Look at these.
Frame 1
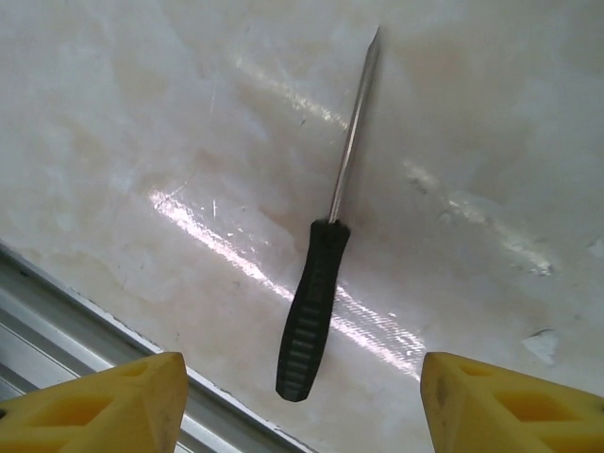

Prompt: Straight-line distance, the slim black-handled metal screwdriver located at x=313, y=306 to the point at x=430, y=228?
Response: 5.5 cm.

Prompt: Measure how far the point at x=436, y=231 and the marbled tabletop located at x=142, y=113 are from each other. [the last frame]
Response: 12.8 cm.

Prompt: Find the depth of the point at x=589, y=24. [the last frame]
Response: 12.1 cm.

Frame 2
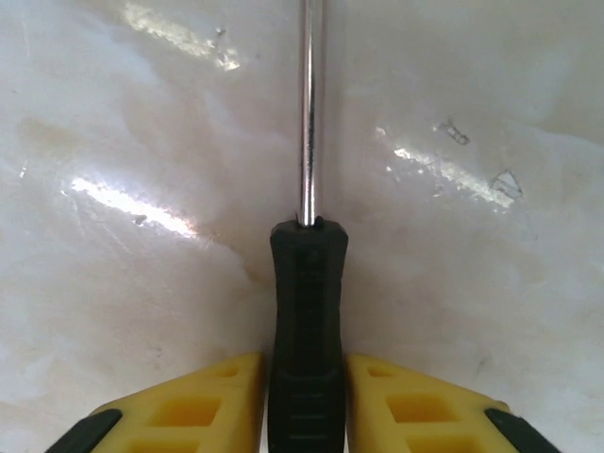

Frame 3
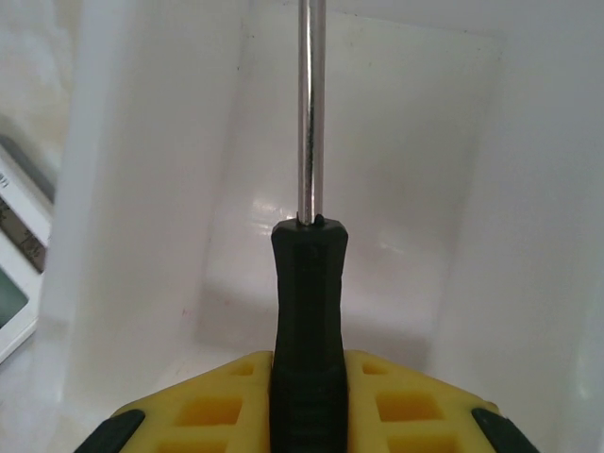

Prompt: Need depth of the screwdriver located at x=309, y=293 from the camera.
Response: 7.3 cm.

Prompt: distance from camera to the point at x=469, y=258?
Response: 14.7 cm.

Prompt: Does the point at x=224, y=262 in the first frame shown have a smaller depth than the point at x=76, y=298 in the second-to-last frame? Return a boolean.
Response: False

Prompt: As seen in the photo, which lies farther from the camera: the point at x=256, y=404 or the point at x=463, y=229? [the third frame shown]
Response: The point at x=463, y=229.

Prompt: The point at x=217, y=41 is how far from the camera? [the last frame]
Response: 14.9 cm.

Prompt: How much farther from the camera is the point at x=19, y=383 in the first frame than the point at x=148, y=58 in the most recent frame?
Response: 4.2 cm.

